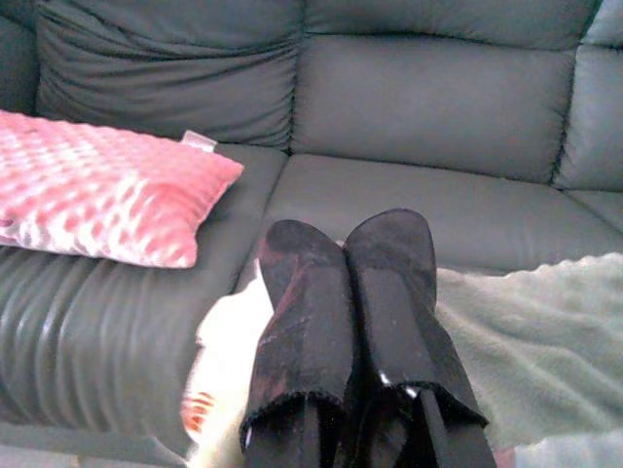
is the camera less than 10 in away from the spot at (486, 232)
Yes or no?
no
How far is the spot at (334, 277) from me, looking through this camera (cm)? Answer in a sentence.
The spot at (334, 277) sits 7.4 cm from the camera.
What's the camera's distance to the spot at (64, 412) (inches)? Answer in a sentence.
Seen from the camera, the spot at (64, 412) lies at a depth of 15.2 in.
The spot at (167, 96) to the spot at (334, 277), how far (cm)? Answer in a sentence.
Measured in 3D, the distance from the spot at (167, 96) to the spot at (334, 277) is 75.1 cm.
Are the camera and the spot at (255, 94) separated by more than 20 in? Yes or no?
yes
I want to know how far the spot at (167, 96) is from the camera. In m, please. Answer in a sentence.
Looking through the camera, the spot at (167, 96) is about 0.723 m away.
